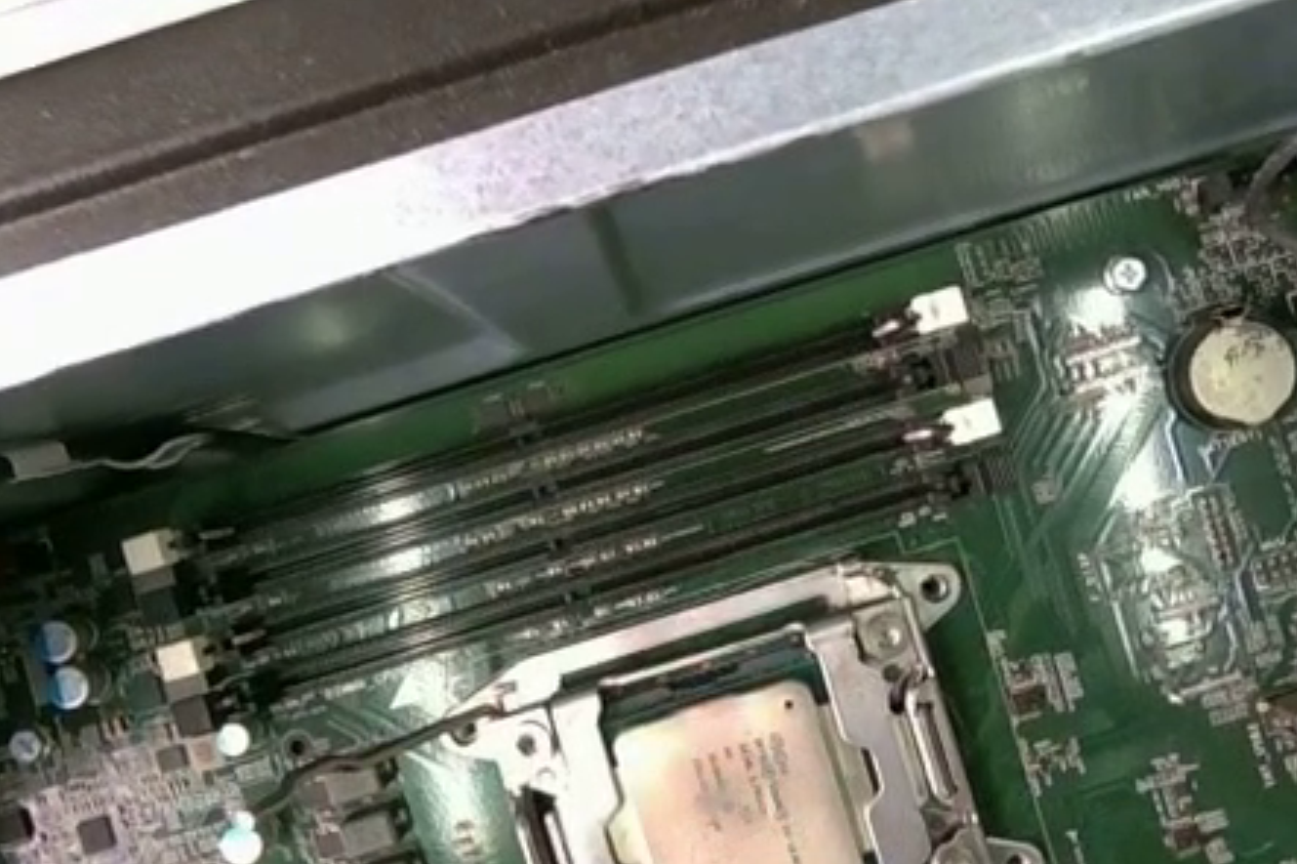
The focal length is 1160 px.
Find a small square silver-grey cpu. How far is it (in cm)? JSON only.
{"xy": [745, 803], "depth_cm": 21.4}
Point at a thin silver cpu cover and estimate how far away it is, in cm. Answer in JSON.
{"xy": [917, 724], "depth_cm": 21.5}
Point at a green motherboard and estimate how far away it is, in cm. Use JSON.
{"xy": [1163, 619], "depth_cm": 22.1}
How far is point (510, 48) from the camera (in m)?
0.07
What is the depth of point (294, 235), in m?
0.07
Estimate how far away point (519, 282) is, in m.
0.15
